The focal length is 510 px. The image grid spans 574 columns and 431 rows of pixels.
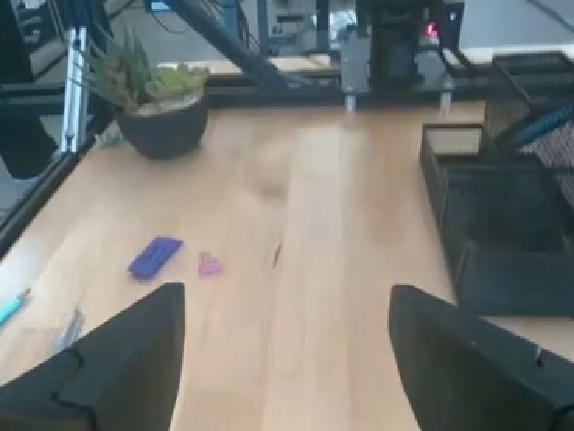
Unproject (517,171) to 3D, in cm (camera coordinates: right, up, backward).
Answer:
(16.9, 3.2, -38.7)

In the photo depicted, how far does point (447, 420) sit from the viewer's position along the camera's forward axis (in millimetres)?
85

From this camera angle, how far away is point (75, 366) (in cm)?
6.7

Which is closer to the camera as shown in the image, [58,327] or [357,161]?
[58,327]

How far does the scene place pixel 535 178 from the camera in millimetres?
389

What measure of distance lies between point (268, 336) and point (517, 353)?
255mm

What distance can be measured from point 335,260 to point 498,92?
20.5cm

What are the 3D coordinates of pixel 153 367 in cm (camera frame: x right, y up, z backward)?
(-2.3, -2.6, -8.4)

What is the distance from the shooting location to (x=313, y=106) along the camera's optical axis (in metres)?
0.612

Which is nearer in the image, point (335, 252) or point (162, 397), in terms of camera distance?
point (162, 397)

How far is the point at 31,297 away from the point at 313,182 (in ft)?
0.852

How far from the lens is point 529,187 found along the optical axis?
39.1cm

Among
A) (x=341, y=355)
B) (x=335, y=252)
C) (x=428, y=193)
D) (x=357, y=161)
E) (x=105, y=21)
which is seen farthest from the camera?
(x=105, y=21)

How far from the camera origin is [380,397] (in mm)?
281

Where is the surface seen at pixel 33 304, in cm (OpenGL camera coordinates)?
(-18.6, -6.5, -35.4)

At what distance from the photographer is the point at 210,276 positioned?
373 mm

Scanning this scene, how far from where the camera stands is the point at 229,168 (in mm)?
506

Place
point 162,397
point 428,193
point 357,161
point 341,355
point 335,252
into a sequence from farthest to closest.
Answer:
point 357,161 → point 428,193 → point 335,252 → point 341,355 → point 162,397

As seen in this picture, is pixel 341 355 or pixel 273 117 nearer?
pixel 341 355

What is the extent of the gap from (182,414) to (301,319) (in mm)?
99

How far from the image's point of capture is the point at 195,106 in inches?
19.80

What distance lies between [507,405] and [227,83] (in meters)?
0.616

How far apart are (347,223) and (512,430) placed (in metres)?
0.352
